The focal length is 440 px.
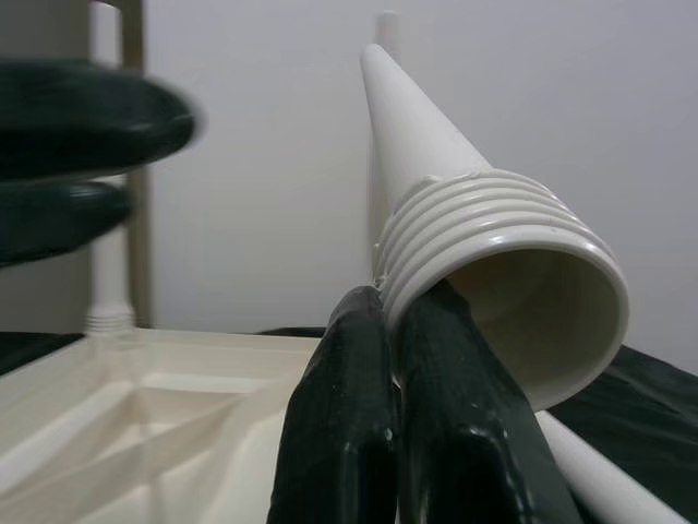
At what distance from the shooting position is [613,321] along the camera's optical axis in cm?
7.9

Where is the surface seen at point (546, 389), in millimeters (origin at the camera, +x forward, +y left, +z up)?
(88, -39, -27)

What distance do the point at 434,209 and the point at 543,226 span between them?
2.0 cm

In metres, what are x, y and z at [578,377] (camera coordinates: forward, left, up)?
(0.085, -0.044, -0.023)

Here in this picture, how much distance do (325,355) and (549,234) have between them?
0.04 m

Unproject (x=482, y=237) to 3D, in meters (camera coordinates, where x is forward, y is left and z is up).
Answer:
(0.073, -0.022, 0.003)

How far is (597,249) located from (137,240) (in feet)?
2.04

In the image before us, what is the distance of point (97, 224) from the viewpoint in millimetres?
113

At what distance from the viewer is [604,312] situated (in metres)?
0.08

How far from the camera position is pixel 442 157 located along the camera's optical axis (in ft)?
0.36

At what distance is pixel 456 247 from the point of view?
0.243 feet

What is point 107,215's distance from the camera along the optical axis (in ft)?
0.37

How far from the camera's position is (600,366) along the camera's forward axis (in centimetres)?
8.2

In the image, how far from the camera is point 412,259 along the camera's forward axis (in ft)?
0.26

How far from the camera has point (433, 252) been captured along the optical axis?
0.08 m
